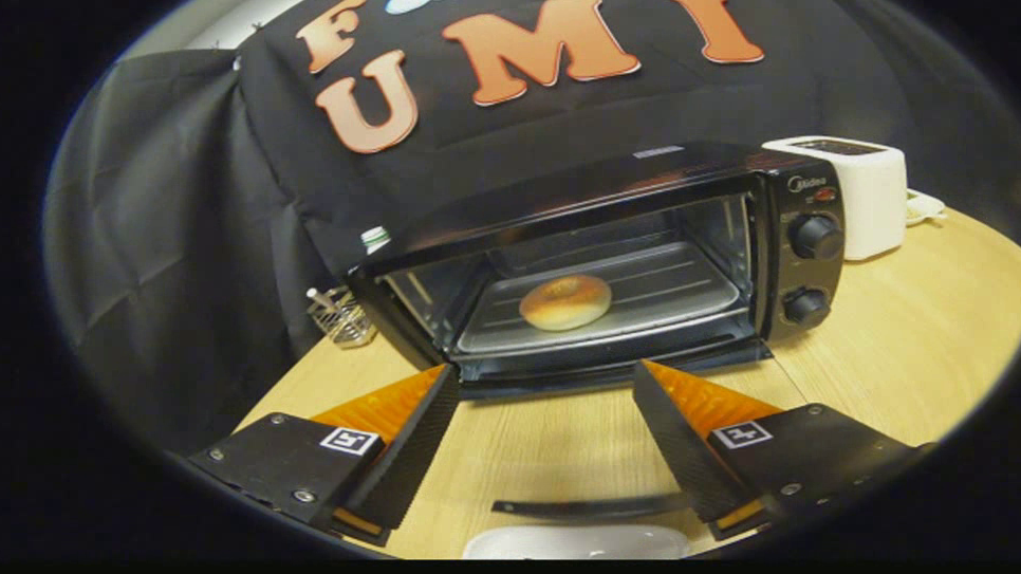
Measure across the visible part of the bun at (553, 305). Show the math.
Real size ~ 7.5 cm
Edge pixels: (521, 314), (611, 292)
Size in pixels = sqrt((611 - 521)**2 + (314 - 292)**2) = 93 px
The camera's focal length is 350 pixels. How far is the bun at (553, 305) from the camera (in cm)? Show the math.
Distance from the camera = focal length * real size / size in pixels = 350 * 7.5 / 93 = 28.2 cm
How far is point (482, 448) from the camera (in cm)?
23.0
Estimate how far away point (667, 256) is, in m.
0.327
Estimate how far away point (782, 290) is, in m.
0.188
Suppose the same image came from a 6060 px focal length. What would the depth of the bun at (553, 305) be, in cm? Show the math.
Distance from the camera = focal length * real size / size in pixels = 6060 * 7.5 / 93 = 488.7 cm
